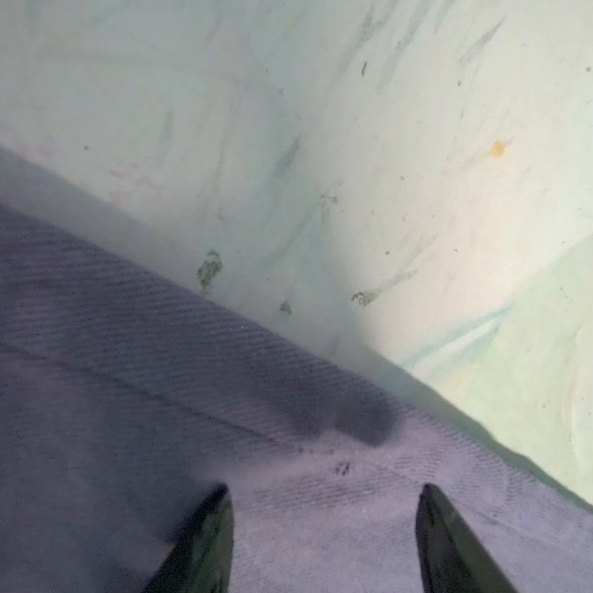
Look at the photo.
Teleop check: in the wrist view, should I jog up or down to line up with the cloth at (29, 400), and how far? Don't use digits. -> up: three centimetres
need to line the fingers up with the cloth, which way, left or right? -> left
